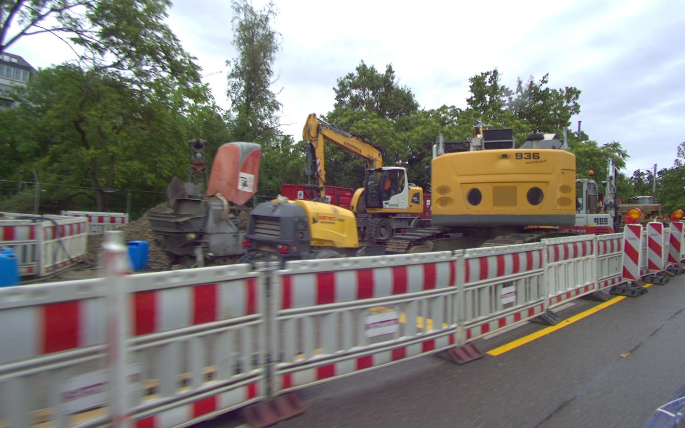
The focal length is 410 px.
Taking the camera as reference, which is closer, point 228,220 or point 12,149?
point 228,220

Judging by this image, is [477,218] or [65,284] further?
[477,218]

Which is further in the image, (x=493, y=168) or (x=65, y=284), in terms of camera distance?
(x=493, y=168)

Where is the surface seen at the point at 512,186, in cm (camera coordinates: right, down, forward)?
(344, -54, 827)

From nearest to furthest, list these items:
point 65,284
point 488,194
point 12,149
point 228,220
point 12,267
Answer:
point 12,267, point 65,284, point 488,194, point 228,220, point 12,149

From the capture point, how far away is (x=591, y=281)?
7.02m

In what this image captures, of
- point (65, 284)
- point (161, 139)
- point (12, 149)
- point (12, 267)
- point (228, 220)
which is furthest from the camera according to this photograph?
point (12, 149)

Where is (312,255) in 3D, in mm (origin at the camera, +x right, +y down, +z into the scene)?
(-561, 749, 7687)

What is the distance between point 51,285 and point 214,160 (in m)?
4.15

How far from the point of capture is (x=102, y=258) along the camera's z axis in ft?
33.7

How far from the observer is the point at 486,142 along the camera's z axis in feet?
30.1

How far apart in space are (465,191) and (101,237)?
447 inches

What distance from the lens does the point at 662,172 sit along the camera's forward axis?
57.3 metres

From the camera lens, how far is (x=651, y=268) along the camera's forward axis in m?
9.18

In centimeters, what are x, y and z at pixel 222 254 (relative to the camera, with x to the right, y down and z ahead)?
(-265, 86, 908)

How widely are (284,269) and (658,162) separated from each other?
65376mm

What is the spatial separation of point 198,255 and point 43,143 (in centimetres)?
4179

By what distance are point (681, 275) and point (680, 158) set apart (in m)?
67.3

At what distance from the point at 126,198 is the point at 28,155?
80.7 ft

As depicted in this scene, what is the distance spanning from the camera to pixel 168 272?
894cm

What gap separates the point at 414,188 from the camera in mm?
17884

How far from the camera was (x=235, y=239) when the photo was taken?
927cm

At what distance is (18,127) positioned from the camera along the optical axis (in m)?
34.0
